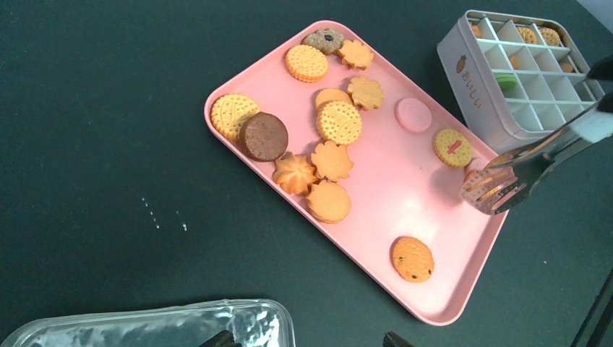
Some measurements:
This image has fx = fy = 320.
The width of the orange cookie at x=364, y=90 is 0.04 metres.
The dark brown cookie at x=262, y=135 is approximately 0.04 metres in width.
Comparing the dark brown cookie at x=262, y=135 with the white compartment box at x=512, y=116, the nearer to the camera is the dark brown cookie.
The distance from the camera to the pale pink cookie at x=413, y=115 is 0.36 metres.
